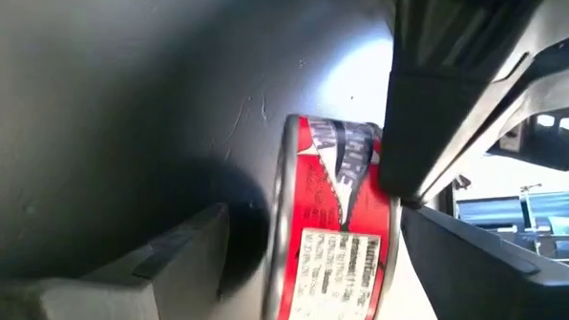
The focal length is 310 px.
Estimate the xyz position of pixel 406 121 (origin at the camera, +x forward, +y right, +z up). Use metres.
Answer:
(0.082, 0.032, 0.010)

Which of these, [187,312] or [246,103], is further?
[246,103]

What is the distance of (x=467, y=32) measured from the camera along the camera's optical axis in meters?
0.080

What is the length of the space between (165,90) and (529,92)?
0.125 m

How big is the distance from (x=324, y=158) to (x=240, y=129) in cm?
7.8

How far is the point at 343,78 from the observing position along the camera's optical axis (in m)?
0.269

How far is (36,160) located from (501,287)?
0.122 m

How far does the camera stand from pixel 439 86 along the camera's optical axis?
0.078 meters

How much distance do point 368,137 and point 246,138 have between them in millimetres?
80

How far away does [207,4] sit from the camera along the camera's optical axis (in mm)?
153

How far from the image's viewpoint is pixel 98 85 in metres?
0.106

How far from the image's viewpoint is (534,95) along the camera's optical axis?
8.8 cm

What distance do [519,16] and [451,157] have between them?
1.38 inches

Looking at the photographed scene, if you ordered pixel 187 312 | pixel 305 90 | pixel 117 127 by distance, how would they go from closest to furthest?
pixel 187 312, pixel 117 127, pixel 305 90

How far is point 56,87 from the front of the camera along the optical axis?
0.096 m

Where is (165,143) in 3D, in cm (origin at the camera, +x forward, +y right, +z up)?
(12.3, -4.7, 0.6)

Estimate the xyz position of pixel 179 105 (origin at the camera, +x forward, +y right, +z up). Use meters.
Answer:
(0.131, -0.044, 0.023)

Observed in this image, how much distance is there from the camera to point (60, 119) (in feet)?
0.314

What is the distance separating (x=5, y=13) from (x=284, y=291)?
0.363 feet

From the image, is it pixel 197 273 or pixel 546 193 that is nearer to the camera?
pixel 197 273

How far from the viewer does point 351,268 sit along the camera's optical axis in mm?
85

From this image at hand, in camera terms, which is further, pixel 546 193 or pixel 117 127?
pixel 546 193

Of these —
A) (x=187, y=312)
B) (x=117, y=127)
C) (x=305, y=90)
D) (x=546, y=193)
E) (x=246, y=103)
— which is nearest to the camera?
(x=187, y=312)
